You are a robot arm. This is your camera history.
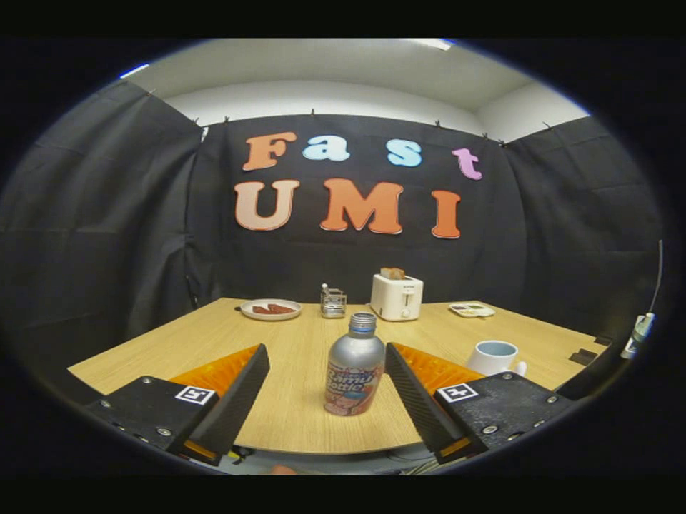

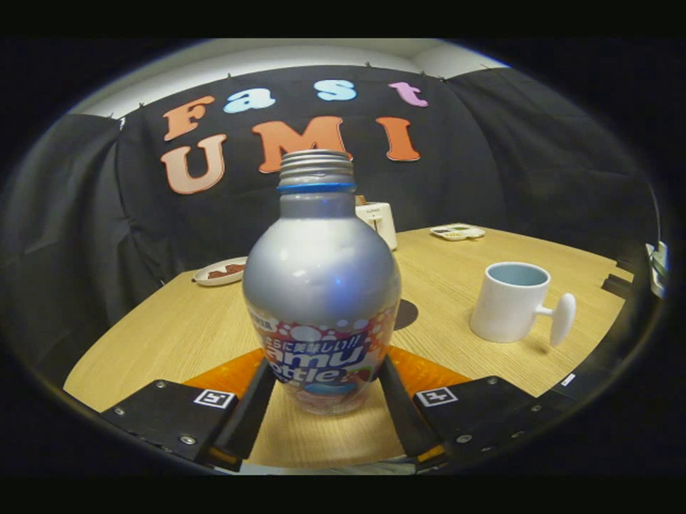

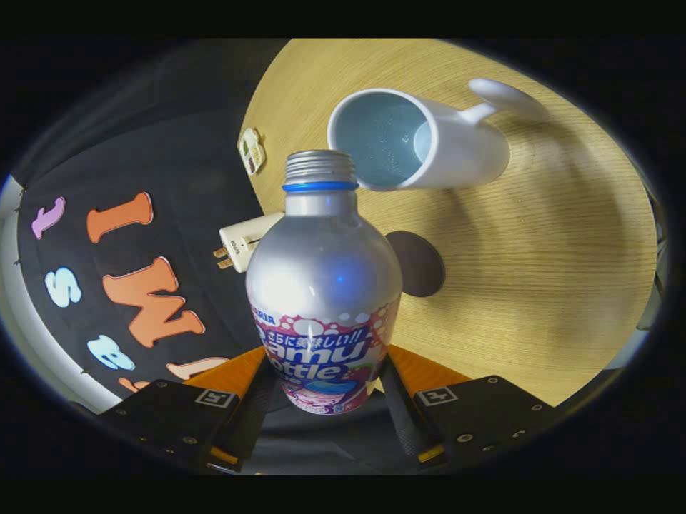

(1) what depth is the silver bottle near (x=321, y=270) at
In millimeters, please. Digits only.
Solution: 79
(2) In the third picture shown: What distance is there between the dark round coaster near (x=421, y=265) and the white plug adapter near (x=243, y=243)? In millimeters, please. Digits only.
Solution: 279
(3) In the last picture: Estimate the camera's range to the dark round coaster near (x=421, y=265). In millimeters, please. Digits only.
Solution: 221
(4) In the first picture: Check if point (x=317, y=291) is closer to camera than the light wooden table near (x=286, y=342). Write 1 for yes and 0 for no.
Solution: 0
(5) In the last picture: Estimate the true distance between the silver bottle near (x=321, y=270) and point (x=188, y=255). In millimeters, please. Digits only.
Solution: 612
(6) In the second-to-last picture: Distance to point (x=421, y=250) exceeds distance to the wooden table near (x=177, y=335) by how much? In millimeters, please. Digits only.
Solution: 218
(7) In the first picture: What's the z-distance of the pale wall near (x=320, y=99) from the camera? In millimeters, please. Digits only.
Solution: 978
